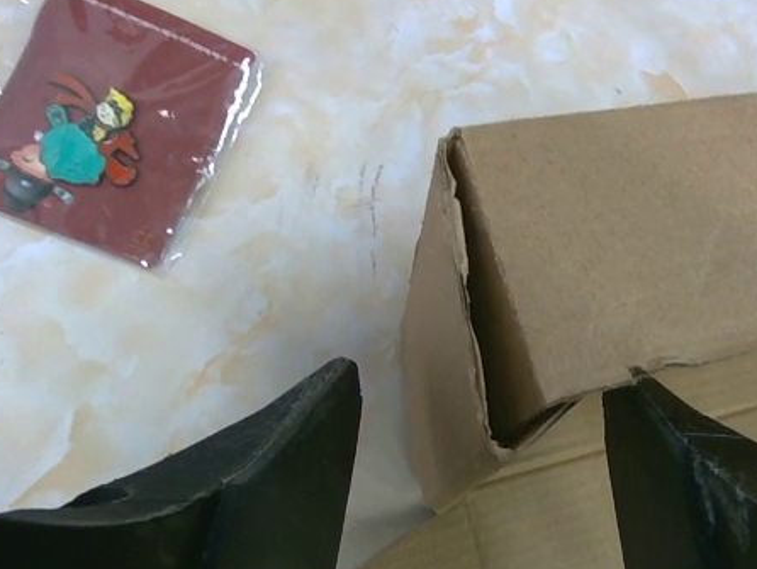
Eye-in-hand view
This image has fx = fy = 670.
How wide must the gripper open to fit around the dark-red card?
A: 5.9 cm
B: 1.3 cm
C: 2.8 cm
A
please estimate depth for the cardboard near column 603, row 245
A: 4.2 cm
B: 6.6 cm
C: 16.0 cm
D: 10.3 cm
D
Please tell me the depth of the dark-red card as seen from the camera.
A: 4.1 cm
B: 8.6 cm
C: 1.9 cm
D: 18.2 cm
D
